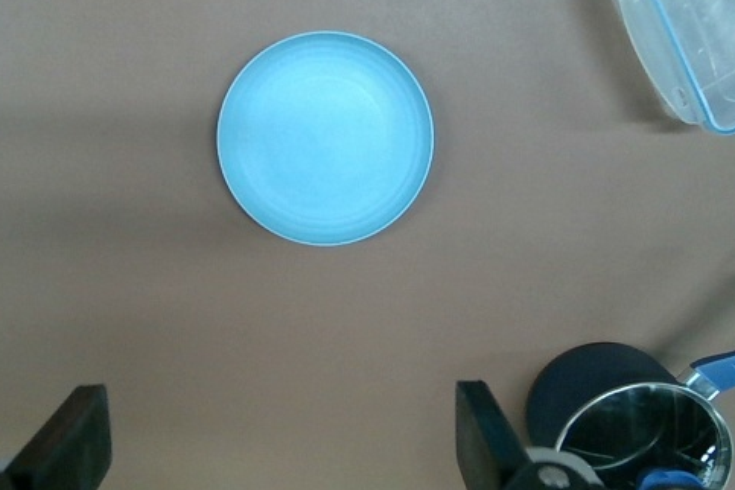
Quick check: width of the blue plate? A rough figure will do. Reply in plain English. Around 8in across.
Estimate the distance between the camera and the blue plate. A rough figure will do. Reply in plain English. About 22in from the camera.
